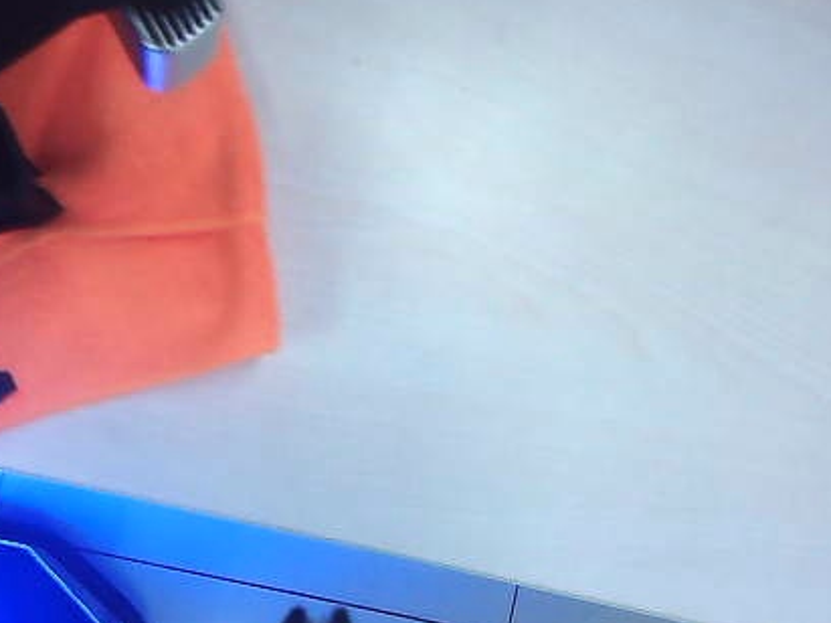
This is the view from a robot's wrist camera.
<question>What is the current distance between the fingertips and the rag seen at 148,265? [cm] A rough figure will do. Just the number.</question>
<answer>25</answer>
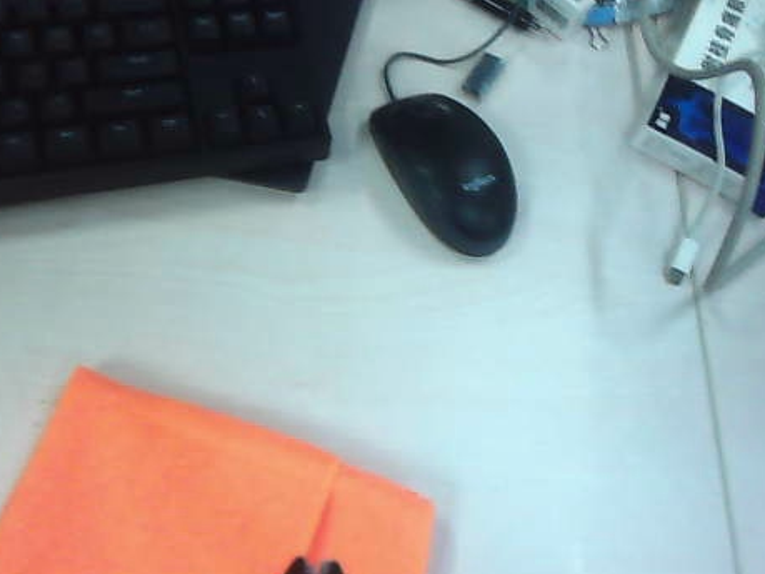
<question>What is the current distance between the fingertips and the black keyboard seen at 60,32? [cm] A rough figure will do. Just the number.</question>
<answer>36</answer>
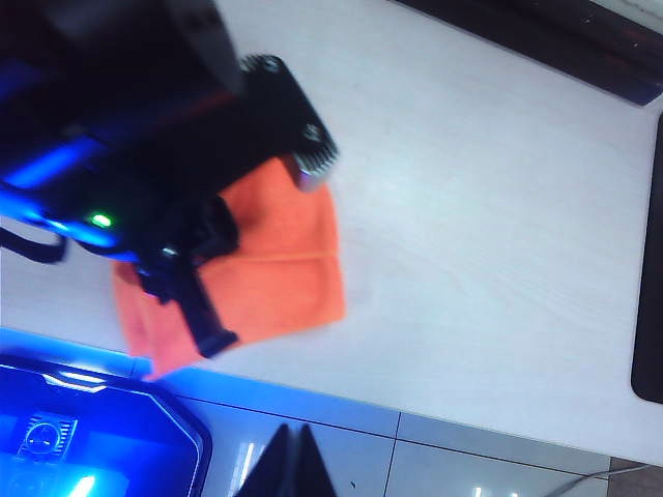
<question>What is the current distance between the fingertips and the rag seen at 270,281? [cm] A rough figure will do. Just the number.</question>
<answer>24</answer>
